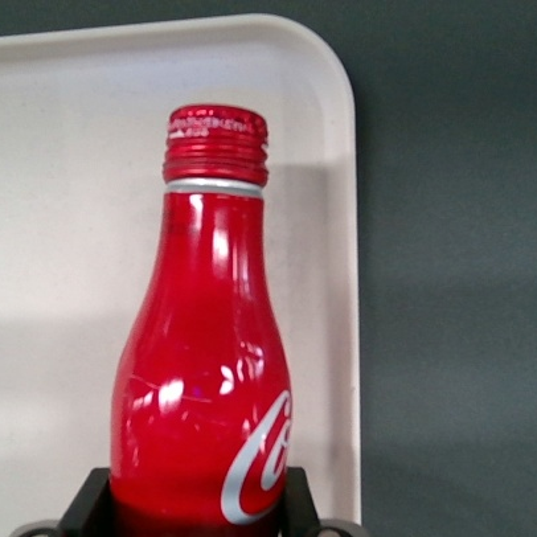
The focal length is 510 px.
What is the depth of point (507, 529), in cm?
20.3
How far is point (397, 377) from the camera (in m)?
0.202
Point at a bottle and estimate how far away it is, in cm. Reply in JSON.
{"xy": [200, 409], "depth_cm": 12.0}
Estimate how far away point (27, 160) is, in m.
0.205
